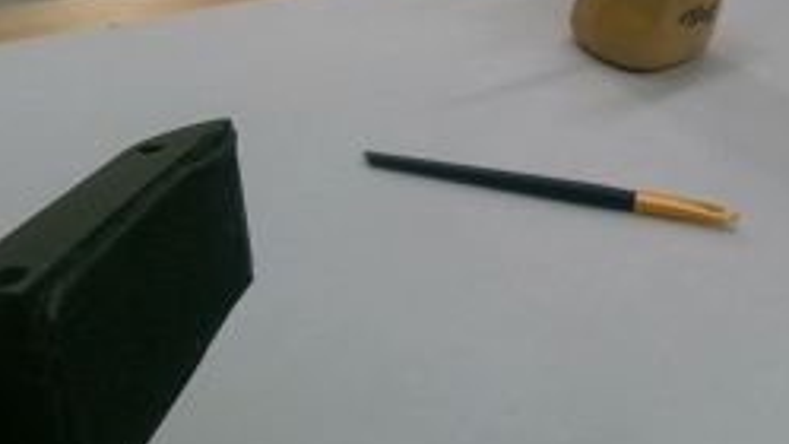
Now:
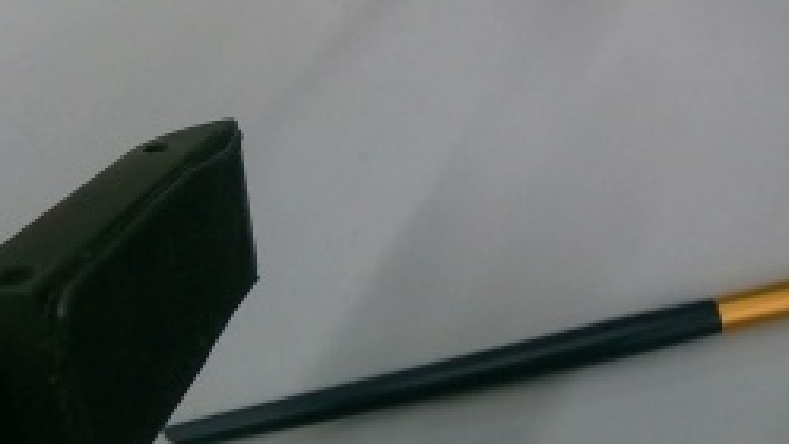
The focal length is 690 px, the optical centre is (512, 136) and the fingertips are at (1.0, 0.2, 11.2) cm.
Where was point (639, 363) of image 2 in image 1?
[587, 212]
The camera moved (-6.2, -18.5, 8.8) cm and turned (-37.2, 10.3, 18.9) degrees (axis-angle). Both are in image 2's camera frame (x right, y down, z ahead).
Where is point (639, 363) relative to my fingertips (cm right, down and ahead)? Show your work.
In image 1: (587, 212)
Lens distortion: small
Corrected for the turn = (587, 212) rotated by (37.2, -10.3, -18.9) degrees = (402, -281)
Shift in y = -281 - 363 = -644 px
Pixels from centre = -281 - 136 = -417 px
Depth = (focal length * move down - pixels from centre * move ahead) / shift = (690 * (-18.5) - (-417) * 8.8) / (-644) = (-12765 - (-3669.6)) / (-644) = -9095.4 / (-644) = 14.1 cm
Right of the camera = (x - centre x) * depth / focal length = (639 - 512) * 14.1 / 690 = 2.6 cm
Down from the camera = (y - centre y) * depth / focal length = (363 - 136) * 14.1 / 690 = 4.6 cm
From the fingertips = (right, down, depth) - fingertips = (2.6, 4.6, 14.1) - (1.0, 0.2, 11.2) = (1.6, 4.4, 2.9) cm
Between the fingers? no
